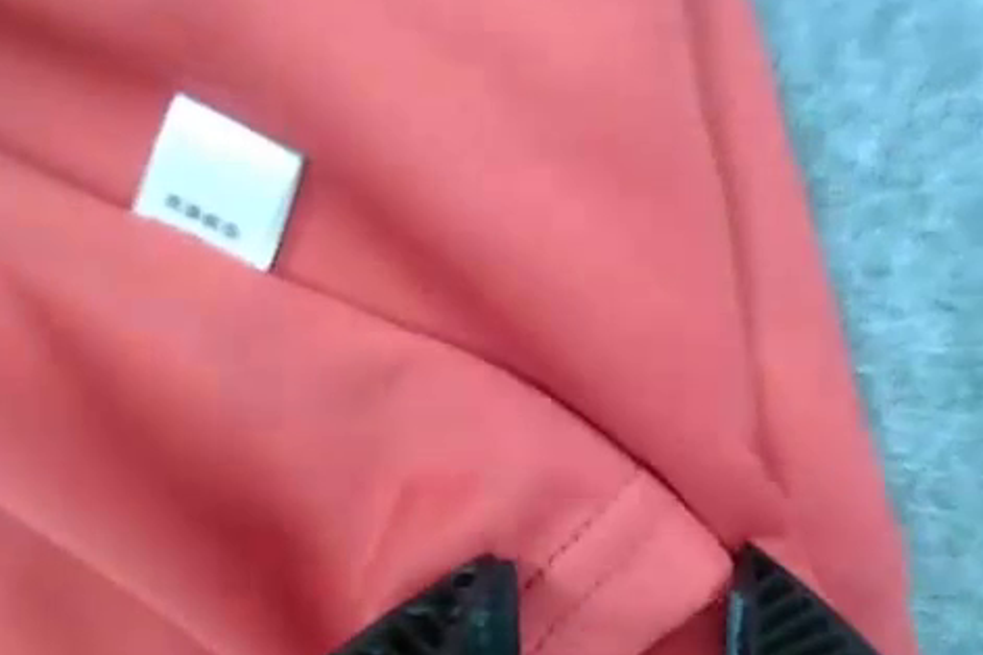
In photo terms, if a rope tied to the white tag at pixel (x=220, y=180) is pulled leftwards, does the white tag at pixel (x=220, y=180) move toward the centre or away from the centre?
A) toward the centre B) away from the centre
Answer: B
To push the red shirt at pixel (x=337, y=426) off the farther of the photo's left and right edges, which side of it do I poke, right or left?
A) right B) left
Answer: B
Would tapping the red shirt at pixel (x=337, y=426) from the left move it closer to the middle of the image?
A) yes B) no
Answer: A
